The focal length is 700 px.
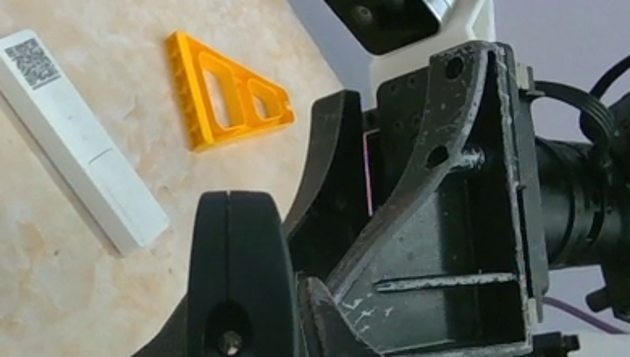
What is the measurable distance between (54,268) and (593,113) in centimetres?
28.9

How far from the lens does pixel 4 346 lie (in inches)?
13.64

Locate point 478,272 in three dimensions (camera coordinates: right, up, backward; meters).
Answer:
(0.053, -0.031, -0.232)

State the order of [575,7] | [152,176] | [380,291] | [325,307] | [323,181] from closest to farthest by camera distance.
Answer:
[325,307] → [380,291] → [323,181] → [152,176] → [575,7]

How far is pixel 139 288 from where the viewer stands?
43.3 centimetres

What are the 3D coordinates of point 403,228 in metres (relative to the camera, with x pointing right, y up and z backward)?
(0.027, -0.016, -0.219)

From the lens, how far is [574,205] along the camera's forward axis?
0.907ft

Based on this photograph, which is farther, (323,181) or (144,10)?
(144,10)

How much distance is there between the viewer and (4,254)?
1.203 ft

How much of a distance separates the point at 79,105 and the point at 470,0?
0.838 ft

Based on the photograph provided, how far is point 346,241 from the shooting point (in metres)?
0.260

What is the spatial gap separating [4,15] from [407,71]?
28.7 cm

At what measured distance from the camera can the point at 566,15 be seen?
702 mm

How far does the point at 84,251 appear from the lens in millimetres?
411

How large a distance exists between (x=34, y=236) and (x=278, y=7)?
0.407 metres

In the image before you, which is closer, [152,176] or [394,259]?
[394,259]

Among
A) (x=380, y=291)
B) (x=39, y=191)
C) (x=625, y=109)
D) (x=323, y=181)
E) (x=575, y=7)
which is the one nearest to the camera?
(x=380, y=291)

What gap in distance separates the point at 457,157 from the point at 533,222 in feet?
0.123

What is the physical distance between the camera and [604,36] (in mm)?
699

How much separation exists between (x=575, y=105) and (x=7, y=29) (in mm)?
336

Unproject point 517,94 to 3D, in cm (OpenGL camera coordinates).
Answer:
(6.8, 2.8, -24.4)

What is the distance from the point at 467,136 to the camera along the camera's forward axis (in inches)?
8.97

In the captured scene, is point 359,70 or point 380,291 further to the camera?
point 359,70
